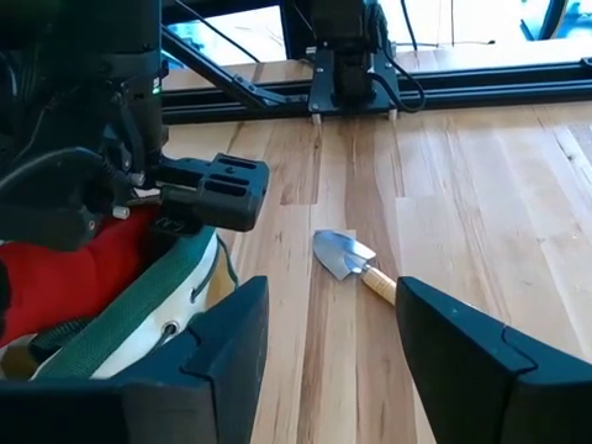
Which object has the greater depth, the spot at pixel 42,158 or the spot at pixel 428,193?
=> The spot at pixel 428,193
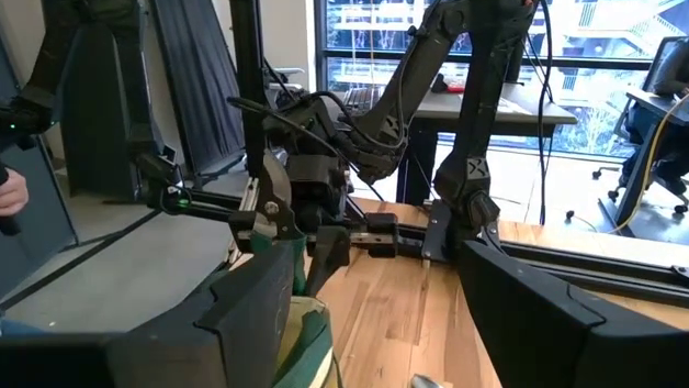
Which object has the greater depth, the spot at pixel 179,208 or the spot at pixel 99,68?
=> The spot at pixel 99,68
